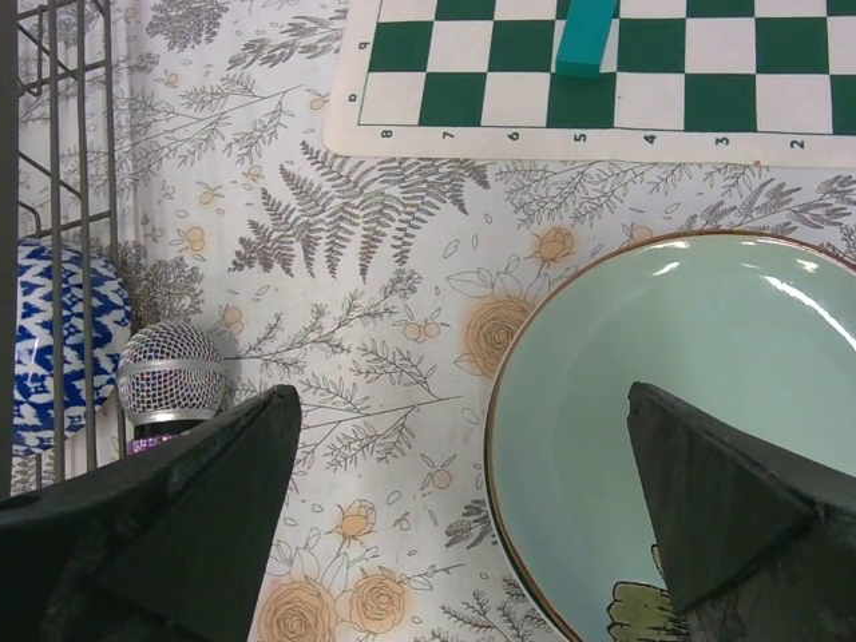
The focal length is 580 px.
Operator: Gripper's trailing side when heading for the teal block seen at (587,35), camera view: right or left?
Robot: left
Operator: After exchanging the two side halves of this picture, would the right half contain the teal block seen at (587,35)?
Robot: no
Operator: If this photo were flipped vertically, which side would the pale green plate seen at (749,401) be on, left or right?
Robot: right
